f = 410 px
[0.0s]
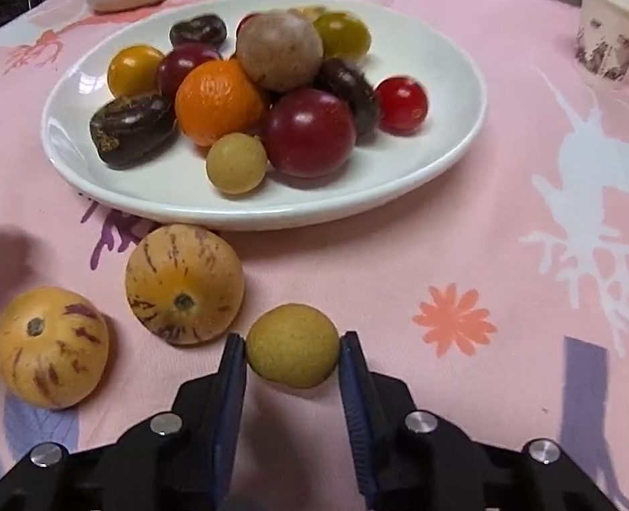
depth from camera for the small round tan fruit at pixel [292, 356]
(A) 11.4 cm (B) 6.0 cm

A

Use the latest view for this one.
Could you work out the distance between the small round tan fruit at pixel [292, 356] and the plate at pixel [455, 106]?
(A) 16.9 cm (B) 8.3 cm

A

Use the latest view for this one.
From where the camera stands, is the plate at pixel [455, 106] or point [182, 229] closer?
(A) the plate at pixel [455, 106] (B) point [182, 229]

B

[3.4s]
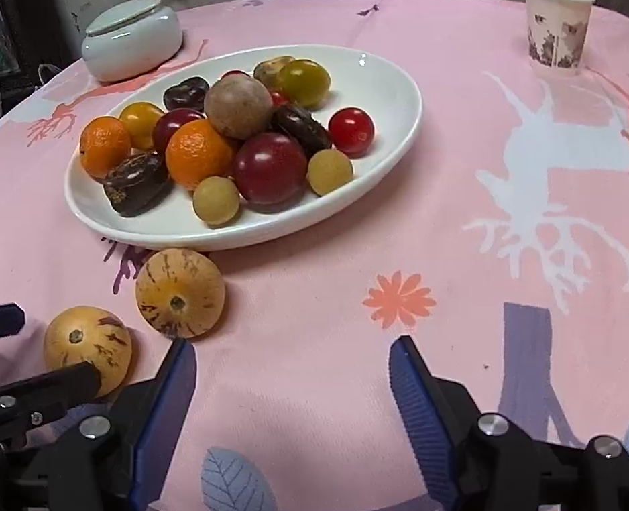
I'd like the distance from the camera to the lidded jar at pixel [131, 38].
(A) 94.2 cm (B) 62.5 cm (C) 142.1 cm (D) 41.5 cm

D

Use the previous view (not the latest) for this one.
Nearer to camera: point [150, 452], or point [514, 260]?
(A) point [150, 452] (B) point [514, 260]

A

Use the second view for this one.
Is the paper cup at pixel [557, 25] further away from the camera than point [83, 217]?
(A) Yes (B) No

A

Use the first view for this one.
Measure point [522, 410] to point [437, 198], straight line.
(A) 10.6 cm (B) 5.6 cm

A

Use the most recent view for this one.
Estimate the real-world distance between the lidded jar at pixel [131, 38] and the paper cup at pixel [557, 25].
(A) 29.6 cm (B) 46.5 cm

B

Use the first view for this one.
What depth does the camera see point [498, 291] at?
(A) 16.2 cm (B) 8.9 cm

A

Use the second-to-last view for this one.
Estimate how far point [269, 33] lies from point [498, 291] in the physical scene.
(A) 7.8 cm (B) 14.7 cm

B

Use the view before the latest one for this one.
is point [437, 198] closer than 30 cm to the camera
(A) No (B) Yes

B

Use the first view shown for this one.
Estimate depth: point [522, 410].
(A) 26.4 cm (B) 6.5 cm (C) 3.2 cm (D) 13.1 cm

D

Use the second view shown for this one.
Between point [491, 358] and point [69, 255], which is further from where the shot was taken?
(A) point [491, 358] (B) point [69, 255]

B

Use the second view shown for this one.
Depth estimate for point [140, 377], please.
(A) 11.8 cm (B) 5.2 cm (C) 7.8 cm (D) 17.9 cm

D

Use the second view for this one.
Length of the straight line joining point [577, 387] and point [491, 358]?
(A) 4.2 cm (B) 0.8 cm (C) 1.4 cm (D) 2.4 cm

A

